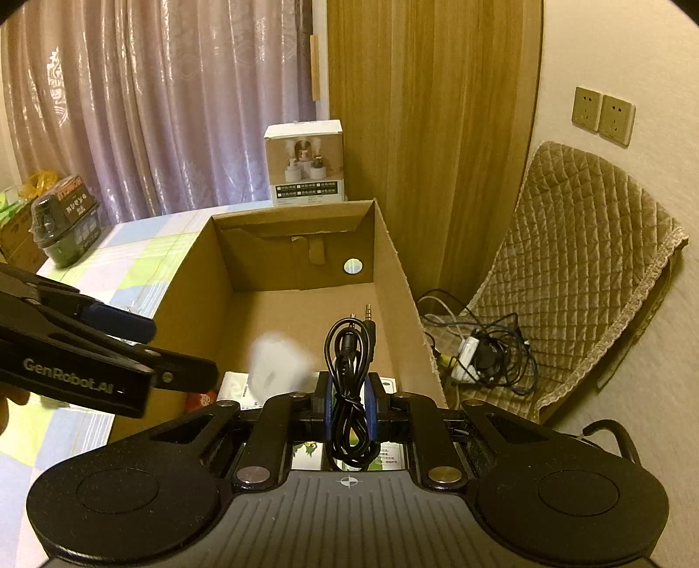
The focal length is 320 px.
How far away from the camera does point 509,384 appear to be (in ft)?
2.21

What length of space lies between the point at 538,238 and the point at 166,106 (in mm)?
1594

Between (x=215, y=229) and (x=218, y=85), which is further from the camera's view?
(x=218, y=85)

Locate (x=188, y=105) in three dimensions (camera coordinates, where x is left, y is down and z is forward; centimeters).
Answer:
(75.0, -92.7, 119.7)

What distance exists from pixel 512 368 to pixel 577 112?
0.61 metres

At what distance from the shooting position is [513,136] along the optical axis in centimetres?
66.5

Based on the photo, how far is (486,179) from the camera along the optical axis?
2.440ft

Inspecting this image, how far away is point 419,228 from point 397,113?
1.008ft

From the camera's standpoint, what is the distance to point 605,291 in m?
0.44

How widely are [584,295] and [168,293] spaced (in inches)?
25.26

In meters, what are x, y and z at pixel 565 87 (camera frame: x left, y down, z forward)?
(-0.482, -0.478, 0.485)

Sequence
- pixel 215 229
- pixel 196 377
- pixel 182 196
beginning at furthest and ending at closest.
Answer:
pixel 182 196, pixel 215 229, pixel 196 377

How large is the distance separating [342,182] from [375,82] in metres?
0.25

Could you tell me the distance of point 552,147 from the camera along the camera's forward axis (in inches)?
21.54

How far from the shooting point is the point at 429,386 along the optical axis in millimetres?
205

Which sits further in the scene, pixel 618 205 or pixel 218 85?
pixel 218 85

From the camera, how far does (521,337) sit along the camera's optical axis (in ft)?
2.27

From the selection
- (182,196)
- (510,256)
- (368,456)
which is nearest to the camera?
(368,456)

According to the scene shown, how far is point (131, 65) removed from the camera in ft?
3.09

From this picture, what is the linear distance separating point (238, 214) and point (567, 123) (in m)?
0.70

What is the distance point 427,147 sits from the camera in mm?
676

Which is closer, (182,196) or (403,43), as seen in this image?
(403,43)

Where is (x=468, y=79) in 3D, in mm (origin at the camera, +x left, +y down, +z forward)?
(-268, -497, 568)
